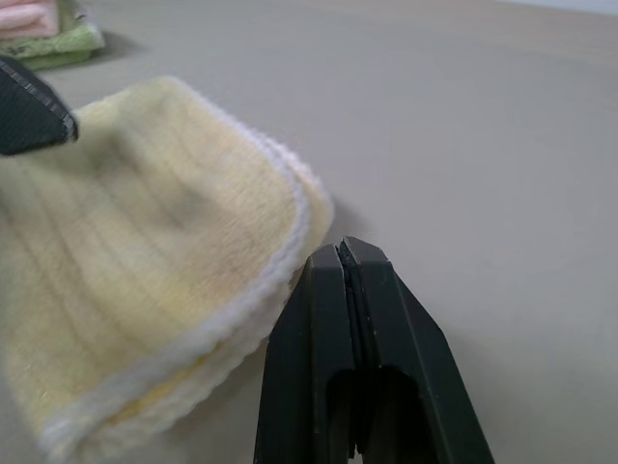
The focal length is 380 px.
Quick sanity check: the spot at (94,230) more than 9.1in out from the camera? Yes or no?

no

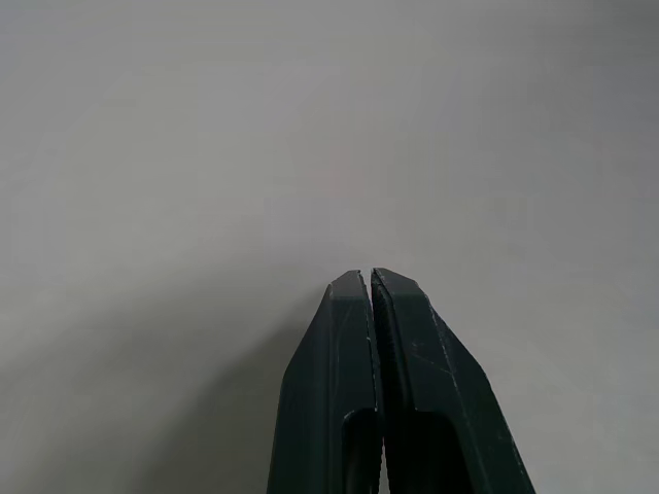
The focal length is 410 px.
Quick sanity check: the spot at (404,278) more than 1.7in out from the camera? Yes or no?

yes

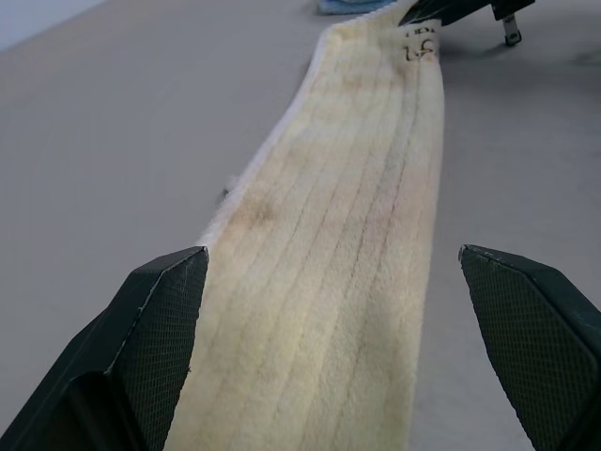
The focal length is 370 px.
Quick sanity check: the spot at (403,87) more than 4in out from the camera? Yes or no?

yes

